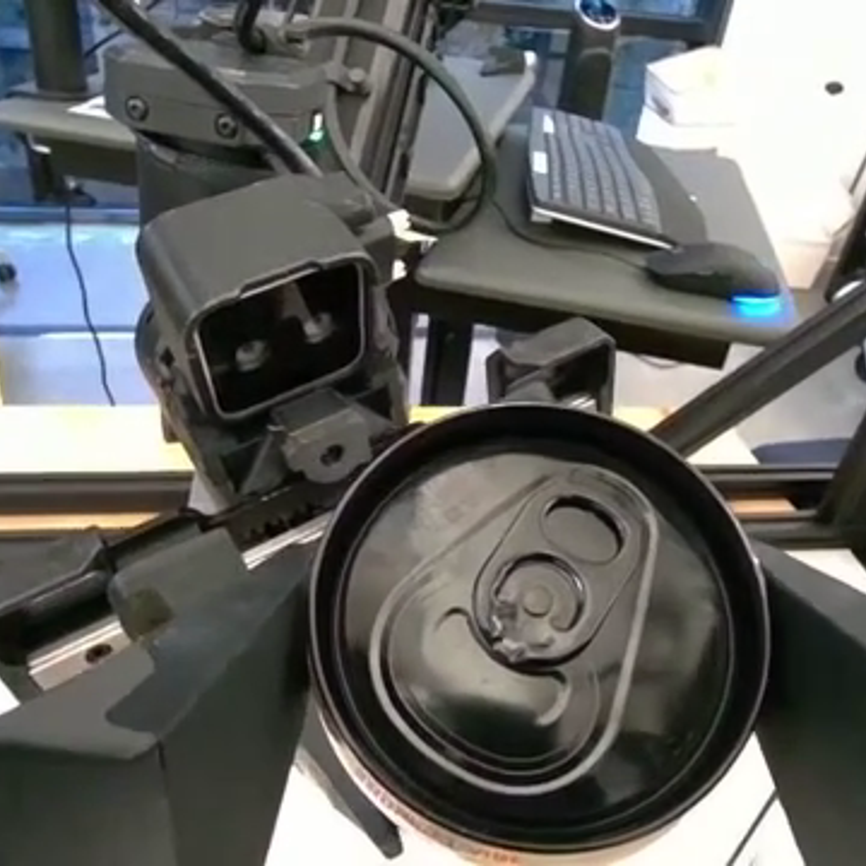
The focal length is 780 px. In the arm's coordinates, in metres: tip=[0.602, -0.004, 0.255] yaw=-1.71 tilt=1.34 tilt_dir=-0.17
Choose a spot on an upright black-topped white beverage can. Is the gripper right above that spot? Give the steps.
Upright black-topped white beverage can: pixel (537, 629)
Going straight down, the gripper lands at: (506, 577)
Error right in the image: about 0.000 m
Error up in the image: about -0.017 m
Image right, in the arm's axes = (cos(yaw), sin(yaw)) = (cos(-1.71), sin(-1.71)) = (-0.139, -0.990)
Image up, in the arm's axes = (-sin(yaw), cos(yaw)) = (0.990, -0.139)
Move = error right * image right + error up * image up = 0.000 * (-0.139, -0.990) + (-0.017) * (0.990, -0.139) = (-0.017, 0.002) m
New position = tip + move = (0.602, -0.004) + (-0.017, 0.002) = (0.585, -0.002) m
Distance to move = sqrt((-0.017)^2 + 0.002^2) = 0.017 m
Lined up (within 0.02 m)? 0.017 < 0.02, so yes
